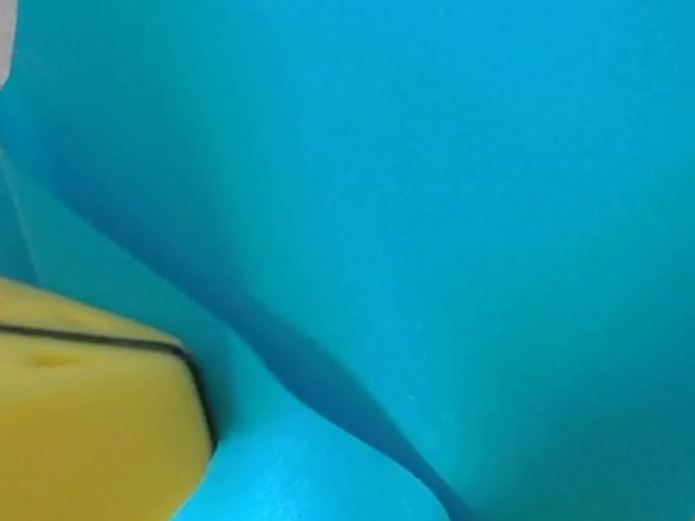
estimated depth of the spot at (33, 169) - 10.7 cm
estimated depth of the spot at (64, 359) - 8.1 cm
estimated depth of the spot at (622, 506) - 7.2 cm
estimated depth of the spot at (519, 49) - 6.6 cm
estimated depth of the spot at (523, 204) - 6.9 cm
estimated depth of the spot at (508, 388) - 7.5 cm
